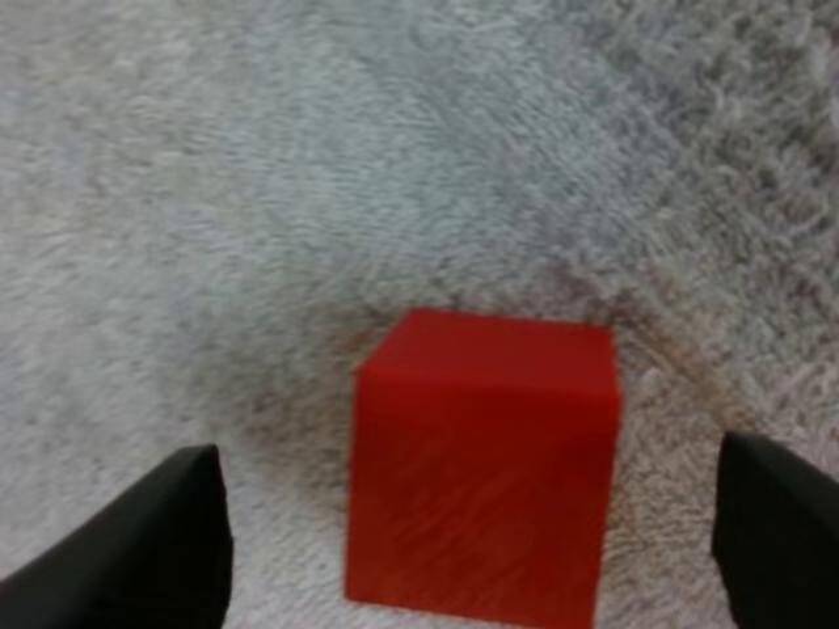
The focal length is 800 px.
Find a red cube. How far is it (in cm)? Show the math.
Location: (488, 416)
Opposite edges: (353, 456), (610, 480)
Size in pixels = √((610 - 353)² + (480 - 456)²) = 258 px
True size ≈ 3.9 cm
Depth = focal length · true size / size in pixels = 800 · 3.9 / 258 = 12.1 cm
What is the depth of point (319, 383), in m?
0.166
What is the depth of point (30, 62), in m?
0.159
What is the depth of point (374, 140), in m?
0.152
